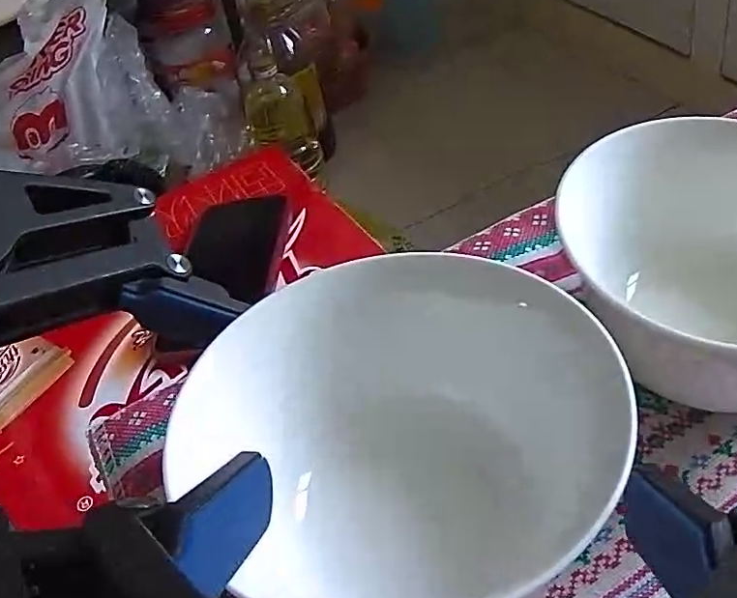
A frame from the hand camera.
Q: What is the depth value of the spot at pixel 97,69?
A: 104.6 centimeters
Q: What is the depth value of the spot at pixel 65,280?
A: 17.5 centimeters
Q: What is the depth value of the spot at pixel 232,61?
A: 129.0 centimeters
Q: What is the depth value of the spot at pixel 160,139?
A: 110.1 centimeters
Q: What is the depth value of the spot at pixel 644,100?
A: 135.7 centimeters
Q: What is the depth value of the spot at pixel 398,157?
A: 133.7 centimeters
